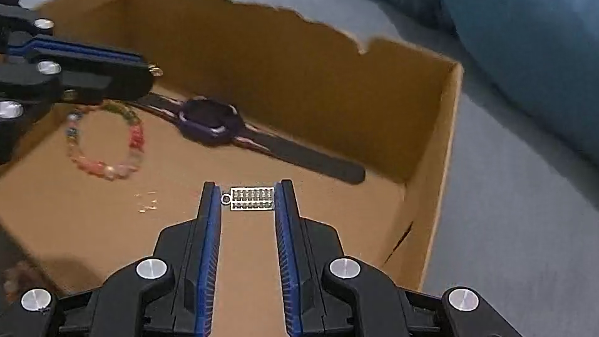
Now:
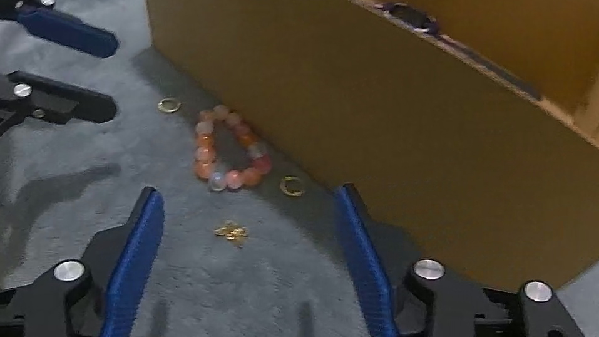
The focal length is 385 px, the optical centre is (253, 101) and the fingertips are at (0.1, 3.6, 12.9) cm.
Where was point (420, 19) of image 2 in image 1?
[221, 113]
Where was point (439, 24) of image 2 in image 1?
[241, 115]
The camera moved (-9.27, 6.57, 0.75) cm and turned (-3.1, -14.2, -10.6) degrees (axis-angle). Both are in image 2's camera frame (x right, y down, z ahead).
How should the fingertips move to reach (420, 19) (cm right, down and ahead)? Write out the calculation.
Match in image 1: (221, 113)
Lens distortion: too large to triangulate
Depth: about 30.4 cm
Right of the camera: about 14.4 cm
Down from the camera: about -7.0 cm
Offset = (right, down, depth) - fingertips = (14.4, -7.0, 30.4) - (0.1, 3.6, 12.9) = (14.3, -10.6, 17.5) cm
Between the fingers? no
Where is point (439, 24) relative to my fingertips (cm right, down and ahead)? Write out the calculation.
Match in image 1: (241, 115)
Lens distortion: too large to triangulate
Depth: about 31.2 cm
Right of the camera: about 16.6 cm
Down from the camera: about -6.9 cm
Offset = (right, down, depth) - fingertips = (16.6, -6.9, 31.2) - (0.1, 3.6, 12.9) = (16.5, -10.5, 18.3) cm
Between the fingers? no
